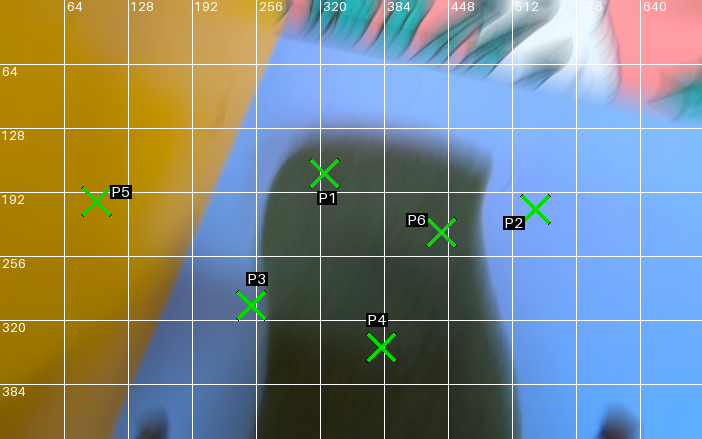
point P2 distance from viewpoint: 19.5 cm
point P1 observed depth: 17.1 cm
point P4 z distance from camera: 14.5 cm
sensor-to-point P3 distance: 17.3 cm
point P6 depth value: 16.2 cm
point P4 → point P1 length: 5.6 cm
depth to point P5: 11.5 cm
